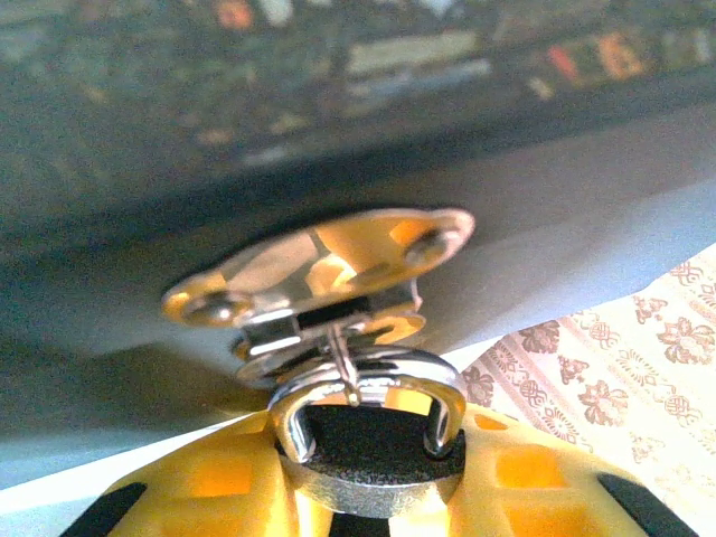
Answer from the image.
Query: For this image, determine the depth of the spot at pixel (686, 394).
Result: Roughly 0.587 metres
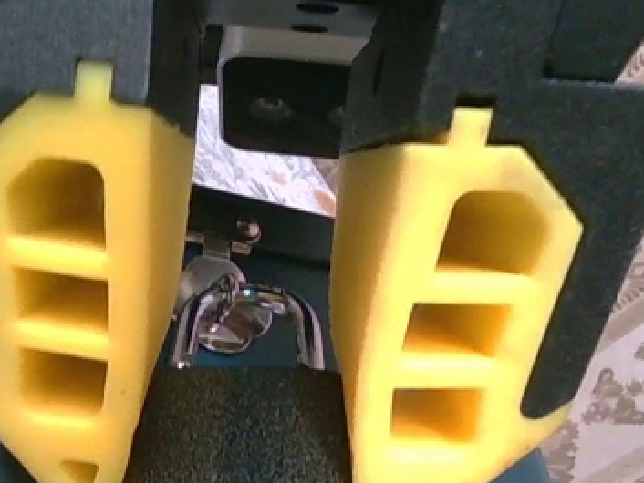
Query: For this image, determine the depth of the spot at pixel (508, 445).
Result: Roughly 0.088 metres
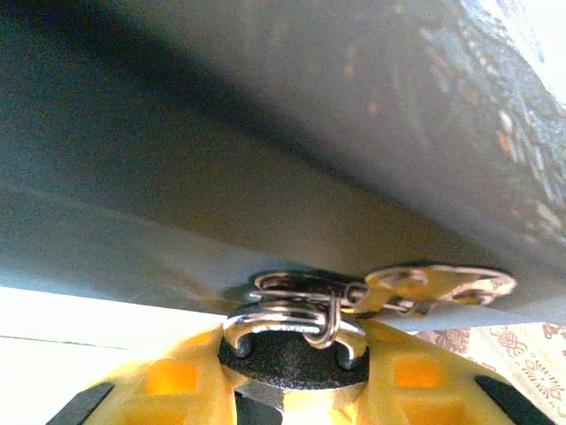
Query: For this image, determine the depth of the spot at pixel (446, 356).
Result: Roughly 0.068 metres
